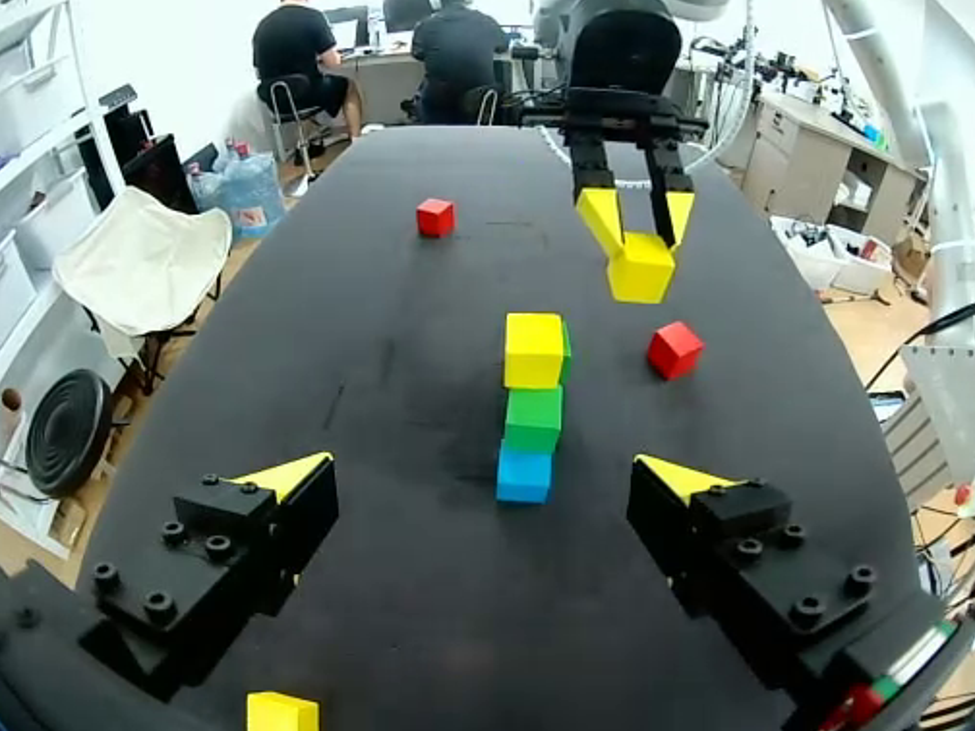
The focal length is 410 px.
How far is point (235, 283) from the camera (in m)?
0.399
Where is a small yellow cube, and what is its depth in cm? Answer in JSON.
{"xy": [641, 273], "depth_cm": 21.8}
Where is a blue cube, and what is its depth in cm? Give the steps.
Location: (525, 472)
Edge pixels: (497, 471), (550, 475)
Apparent span = √((550 − 497)² + (475 − 471)²) = 53 px
Actual span ≈ 3.0 cm
Depth = focal length × actual span ÷ apparent span = 410 × 3.0 ÷ 53 = 23.2 cm
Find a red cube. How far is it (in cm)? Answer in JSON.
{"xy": [676, 347], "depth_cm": 28.5}
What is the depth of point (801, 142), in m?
1.304
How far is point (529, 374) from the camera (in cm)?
21.9
